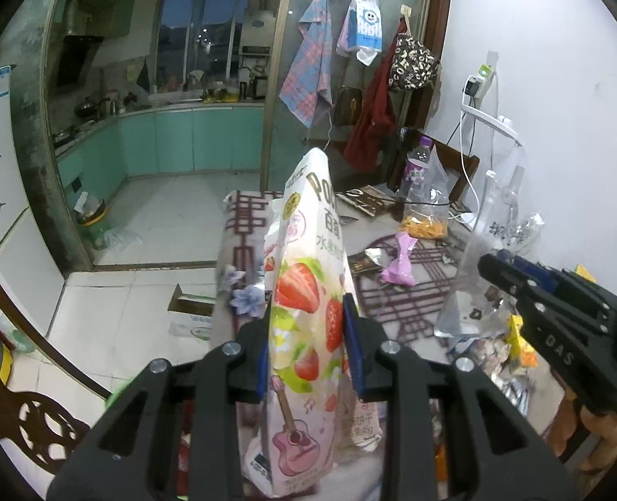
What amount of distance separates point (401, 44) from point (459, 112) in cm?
39.7

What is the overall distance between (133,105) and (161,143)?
650 mm

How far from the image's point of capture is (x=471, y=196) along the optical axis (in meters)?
0.852

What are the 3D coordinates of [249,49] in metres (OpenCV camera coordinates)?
(-0.659, -2.167, 1.982)

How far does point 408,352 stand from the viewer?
0.244ft

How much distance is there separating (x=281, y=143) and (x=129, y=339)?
1.246 meters

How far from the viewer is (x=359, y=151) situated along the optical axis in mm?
1098

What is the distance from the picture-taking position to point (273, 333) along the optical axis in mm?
83

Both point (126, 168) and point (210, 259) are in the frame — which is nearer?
point (210, 259)

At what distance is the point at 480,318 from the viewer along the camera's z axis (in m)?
0.154

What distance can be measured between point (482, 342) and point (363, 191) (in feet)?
1.767

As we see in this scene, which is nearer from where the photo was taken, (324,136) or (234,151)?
(324,136)

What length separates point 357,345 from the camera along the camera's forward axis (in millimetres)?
83

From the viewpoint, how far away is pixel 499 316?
0.145m

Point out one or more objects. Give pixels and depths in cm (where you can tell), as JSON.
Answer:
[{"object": "dark wooden chair", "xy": [35, 422]}, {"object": "pink Pocky bag", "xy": [302, 292], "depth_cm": 9.0}, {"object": "tiled floor", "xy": [124, 292], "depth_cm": 115.4}, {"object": "dark foil wrapper", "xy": [362, 262], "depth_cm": 48.5}, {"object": "pink wrapper", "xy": [396, 264], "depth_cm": 49.8}, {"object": "small cardboard box", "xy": [191, 307], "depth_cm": 101.1}]

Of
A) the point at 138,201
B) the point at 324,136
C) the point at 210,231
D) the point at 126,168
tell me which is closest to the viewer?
the point at 324,136

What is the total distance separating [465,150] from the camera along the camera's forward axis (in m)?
0.836

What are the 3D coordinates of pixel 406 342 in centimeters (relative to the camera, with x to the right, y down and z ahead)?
(16.5, 15.9, 38.1)
